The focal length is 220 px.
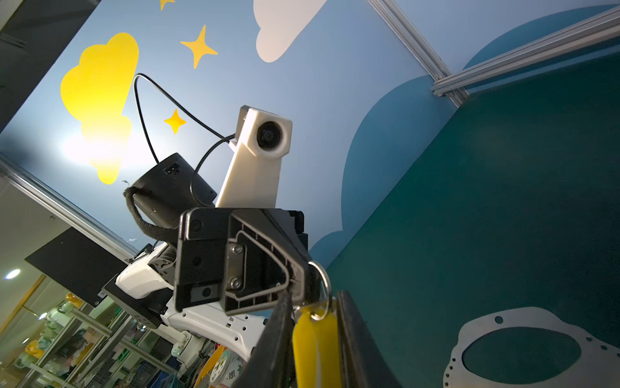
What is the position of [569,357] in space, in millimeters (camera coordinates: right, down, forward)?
(251, 166, 214)

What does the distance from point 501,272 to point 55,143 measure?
1057mm

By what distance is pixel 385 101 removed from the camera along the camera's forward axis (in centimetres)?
69.7

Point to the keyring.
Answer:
(316, 349)

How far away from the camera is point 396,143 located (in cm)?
71.3

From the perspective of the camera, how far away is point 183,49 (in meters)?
0.618

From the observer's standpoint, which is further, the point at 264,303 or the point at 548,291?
the point at 548,291

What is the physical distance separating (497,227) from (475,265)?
2.71 inches

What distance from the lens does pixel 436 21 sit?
0.590 m

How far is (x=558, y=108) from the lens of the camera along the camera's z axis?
39.9cm

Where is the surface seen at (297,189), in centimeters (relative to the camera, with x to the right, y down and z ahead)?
(-4.9, 3.8, 70.4)

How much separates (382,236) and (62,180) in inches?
36.05

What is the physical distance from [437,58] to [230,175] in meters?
0.762

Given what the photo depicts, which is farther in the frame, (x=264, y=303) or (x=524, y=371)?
(x=524, y=371)

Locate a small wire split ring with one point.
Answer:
(324, 278)

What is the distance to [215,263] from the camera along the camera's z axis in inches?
5.64

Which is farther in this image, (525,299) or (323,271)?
(525,299)

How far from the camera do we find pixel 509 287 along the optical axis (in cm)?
28.6

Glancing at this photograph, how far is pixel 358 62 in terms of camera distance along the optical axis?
67.4 centimetres
